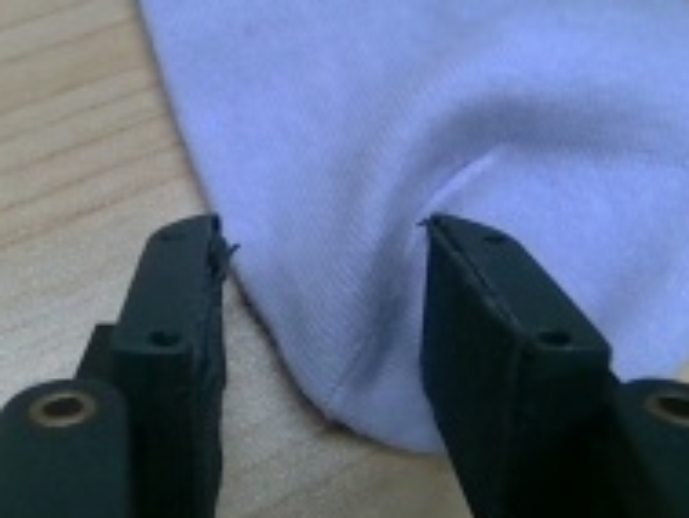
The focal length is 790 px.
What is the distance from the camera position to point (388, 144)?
0.100 metres

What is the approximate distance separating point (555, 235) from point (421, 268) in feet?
0.061

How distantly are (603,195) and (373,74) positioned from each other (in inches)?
1.34

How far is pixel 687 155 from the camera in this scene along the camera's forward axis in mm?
111

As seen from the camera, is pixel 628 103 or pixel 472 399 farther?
pixel 628 103

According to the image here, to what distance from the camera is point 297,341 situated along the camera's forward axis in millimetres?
98

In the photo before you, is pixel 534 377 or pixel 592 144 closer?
pixel 534 377

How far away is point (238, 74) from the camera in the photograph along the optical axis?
109 mm

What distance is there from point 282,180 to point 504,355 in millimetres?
40

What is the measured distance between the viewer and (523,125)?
0.346 ft

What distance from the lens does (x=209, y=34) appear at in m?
0.113

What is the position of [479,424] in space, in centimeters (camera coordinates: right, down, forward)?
(1.3, 1.6, 8.1)

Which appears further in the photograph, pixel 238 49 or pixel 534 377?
pixel 238 49

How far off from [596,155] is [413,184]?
26 mm

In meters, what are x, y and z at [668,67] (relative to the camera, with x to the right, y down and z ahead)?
(0.042, -0.025, 0.110)

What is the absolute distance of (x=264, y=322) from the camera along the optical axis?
0.101m

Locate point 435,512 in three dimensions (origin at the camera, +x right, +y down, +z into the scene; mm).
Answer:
(12, 34, 109)

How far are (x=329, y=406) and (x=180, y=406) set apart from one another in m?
0.038

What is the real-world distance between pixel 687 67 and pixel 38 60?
0.314 feet

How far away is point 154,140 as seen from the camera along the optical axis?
12.0 centimetres

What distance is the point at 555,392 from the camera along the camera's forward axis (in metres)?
0.072
